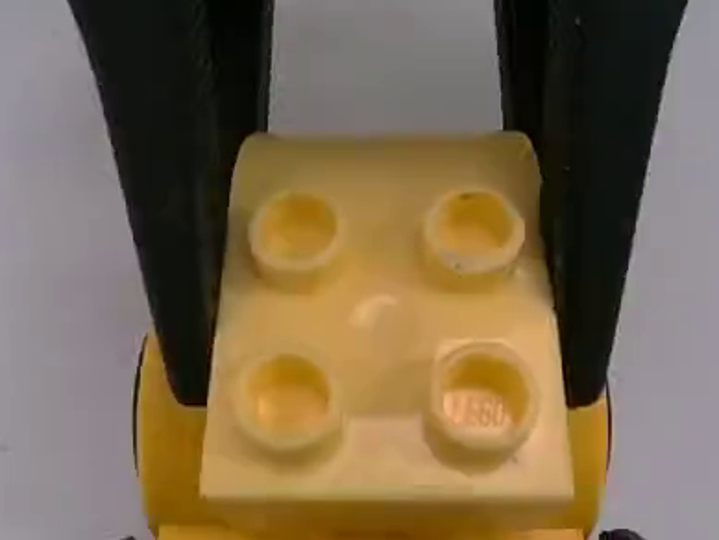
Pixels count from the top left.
Question: What's the distance to the surface at <499, 502> from the camera position?
[1] 6.5 centimeters
[2] 12.7 centimeters
[3] 3.4 centimeters
Answer: [1] 6.5 centimeters

Question: In this picture, how far from the camera is the surface at <61, 442>?
[1] 1.6 centimeters
[2] 11.2 centimeters
[3] 3.0 centimeters
[4] 5.8 centimeters
Answer: [2] 11.2 centimeters

Question: How far away from the viewer does the surface at <435, 391> sit?
[1] 29.8 centimeters
[2] 18.1 centimeters
[3] 11.0 centimeters
[4] 6.7 centimeters
Answer: [4] 6.7 centimeters

